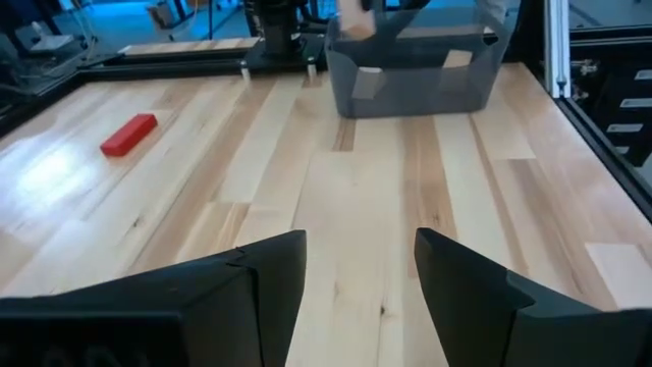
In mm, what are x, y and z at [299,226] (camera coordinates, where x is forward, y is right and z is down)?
(279, -25, 34)

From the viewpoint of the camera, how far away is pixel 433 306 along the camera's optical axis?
3.58 inches

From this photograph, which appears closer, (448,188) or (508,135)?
(448,188)

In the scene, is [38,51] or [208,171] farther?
[38,51]

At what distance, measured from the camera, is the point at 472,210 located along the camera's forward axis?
27.4cm

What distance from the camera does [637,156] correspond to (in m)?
0.524

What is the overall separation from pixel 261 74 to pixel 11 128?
0.363 m

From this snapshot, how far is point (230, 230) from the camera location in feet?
0.925

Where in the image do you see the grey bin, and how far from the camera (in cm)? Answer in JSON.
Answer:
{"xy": [418, 71], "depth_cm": 35.8}

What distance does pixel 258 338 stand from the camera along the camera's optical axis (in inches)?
2.38

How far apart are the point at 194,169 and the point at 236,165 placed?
47 mm

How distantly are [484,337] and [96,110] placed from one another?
0.590m

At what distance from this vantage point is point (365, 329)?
0.209 meters

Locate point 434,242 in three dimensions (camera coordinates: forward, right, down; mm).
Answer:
(92, 30, 15)

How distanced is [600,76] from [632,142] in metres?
0.133

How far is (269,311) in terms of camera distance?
2.64 inches

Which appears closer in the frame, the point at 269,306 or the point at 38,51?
the point at 269,306

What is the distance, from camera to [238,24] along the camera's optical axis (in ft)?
11.624
